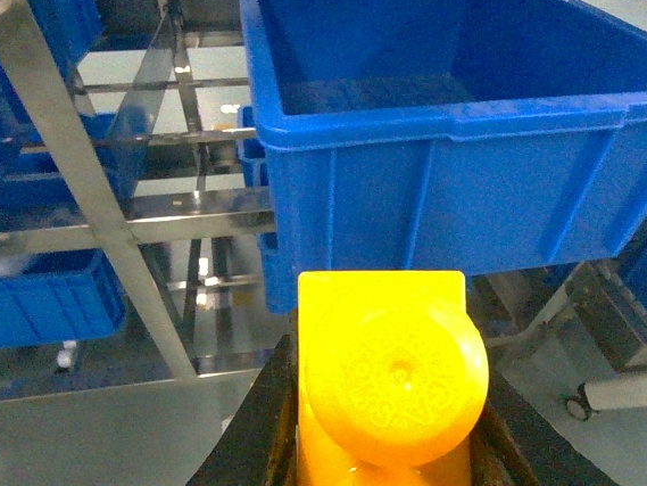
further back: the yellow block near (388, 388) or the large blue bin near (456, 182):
large blue bin
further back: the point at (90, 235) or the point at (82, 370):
point at (82, 370)
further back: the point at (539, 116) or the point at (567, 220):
point at (567, 220)
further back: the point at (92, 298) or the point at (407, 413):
point at (92, 298)
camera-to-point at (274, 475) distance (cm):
6.6
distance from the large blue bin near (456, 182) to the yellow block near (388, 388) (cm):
28.4
